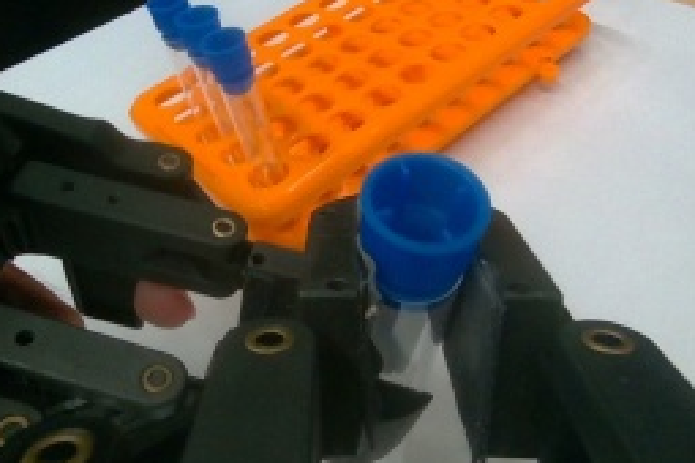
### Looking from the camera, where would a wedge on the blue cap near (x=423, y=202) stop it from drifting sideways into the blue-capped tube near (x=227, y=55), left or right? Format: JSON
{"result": "left"}

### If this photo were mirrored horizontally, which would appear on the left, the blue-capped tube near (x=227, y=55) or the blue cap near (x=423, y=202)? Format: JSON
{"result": "the blue cap"}

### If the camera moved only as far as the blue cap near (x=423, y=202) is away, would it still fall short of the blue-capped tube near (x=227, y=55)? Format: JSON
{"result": "yes"}

